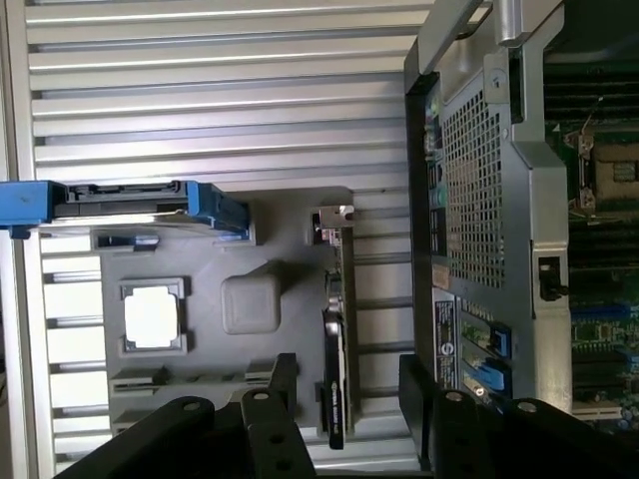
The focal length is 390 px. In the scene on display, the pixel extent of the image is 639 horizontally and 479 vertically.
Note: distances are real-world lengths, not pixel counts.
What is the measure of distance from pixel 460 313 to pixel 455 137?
0.145 m

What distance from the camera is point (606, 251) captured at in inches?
12.67

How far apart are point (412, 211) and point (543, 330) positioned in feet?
0.557

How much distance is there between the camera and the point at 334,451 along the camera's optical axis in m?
0.344

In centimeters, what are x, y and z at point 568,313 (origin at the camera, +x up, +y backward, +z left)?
(-3.1, -17.4, -11.2)

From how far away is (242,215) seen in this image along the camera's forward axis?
0.918 ft

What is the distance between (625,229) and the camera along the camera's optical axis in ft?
1.056

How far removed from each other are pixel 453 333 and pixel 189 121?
293 mm

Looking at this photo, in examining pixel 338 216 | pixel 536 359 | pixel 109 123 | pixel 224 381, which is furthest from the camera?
pixel 109 123

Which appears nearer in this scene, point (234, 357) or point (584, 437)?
point (584, 437)

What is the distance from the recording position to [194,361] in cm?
33.6

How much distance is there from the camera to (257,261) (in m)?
0.340

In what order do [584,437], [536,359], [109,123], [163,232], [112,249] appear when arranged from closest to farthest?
[584,437]
[536,359]
[163,232]
[112,249]
[109,123]

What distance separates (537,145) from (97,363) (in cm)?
37.0

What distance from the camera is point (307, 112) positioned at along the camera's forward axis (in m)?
0.344

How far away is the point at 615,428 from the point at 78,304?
1.535 feet

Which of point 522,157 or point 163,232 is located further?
point 163,232

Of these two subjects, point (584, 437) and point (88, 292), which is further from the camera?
point (88, 292)

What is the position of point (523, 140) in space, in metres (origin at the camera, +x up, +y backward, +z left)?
(0.050, -0.187, -0.098)

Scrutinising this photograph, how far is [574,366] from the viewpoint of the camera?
32.5 centimetres

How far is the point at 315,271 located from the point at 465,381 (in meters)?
0.156

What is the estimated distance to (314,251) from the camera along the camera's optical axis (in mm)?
342

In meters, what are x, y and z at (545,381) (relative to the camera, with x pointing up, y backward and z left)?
(-0.061, -0.173, -0.101)
